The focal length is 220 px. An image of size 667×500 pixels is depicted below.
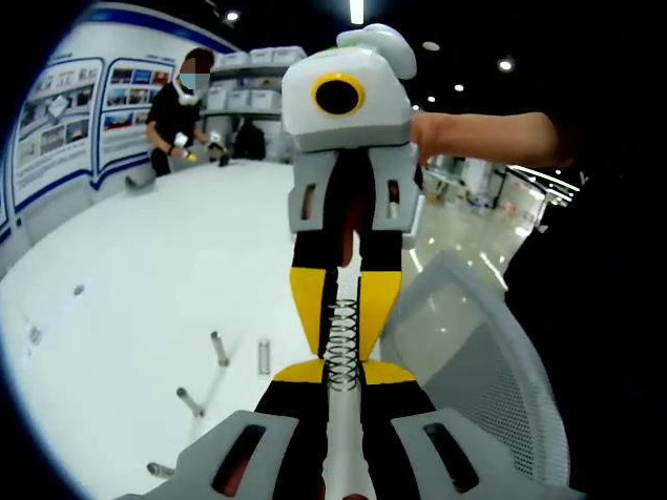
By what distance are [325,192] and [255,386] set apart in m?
0.233

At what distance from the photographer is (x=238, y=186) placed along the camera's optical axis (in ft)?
3.054

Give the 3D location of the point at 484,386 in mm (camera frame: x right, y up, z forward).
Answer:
(169, -151, 171)

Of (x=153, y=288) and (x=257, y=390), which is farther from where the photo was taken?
(x=153, y=288)

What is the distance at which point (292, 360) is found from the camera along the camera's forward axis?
264 mm

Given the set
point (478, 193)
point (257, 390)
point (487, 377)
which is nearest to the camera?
point (487, 377)

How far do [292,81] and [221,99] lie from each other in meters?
2.798

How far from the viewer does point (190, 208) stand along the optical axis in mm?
628

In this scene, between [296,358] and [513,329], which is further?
[296,358]

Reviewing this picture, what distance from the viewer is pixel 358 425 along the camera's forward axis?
7.69 inches

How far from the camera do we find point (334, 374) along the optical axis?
0.346ft

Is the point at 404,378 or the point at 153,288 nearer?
the point at 404,378

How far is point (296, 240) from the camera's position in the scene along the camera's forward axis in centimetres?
12.5

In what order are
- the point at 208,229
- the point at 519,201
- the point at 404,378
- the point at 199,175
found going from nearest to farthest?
the point at 404,378 < the point at 208,229 < the point at 199,175 < the point at 519,201

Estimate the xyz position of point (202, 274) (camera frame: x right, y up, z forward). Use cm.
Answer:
(-25.1, -4.6, 37.2)

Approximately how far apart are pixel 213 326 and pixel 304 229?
10.03 inches

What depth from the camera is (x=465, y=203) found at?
197.87 inches

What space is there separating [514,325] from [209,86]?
3386 mm

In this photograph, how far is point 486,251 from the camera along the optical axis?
2984mm

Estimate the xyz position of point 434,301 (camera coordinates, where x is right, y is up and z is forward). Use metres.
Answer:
(0.152, -0.078, 0.307)

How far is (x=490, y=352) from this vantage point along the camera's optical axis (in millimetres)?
190

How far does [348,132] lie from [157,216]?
0.707 meters

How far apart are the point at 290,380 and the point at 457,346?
251 mm
